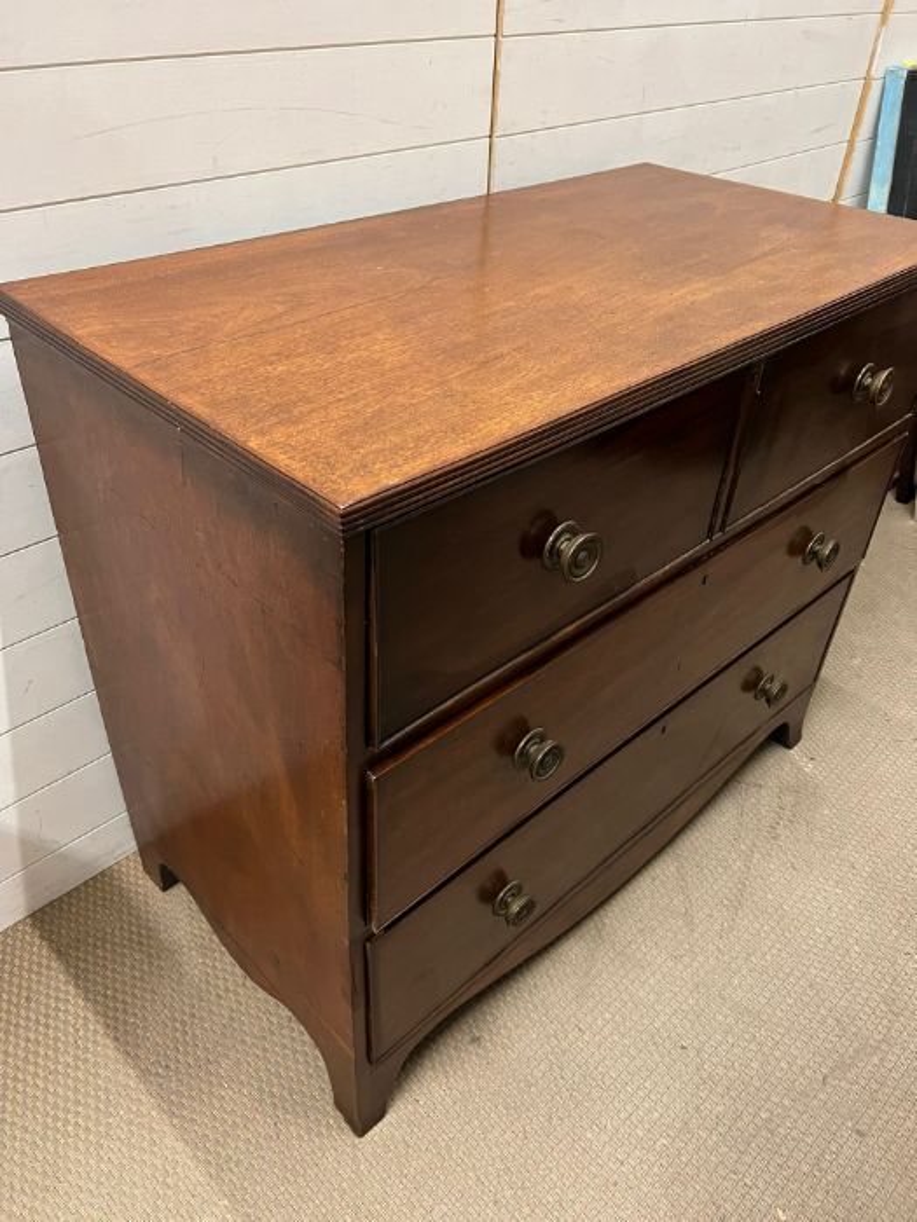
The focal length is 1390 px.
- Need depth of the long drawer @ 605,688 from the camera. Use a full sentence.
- The distance between the lens and the long drawer @ 605,688 is 1.46 m.
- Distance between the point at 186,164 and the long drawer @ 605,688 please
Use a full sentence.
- The point at 186,164 and the long drawer @ 605,688 are 0.71 m apart.
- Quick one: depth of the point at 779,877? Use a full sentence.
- The estimated depth of the point at 779,877 from the camera is 1.94 m.
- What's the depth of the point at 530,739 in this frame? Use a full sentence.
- In this image, the depth of the point at 530,739 is roughly 1.37 m.
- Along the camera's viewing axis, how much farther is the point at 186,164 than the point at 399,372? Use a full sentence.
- The offset in depth of the point at 186,164 relative to the point at 399,372 is 0.26 m.
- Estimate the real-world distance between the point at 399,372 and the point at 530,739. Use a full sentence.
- The point at 399,372 and the point at 530,739 sit about 0.39 m from each other.
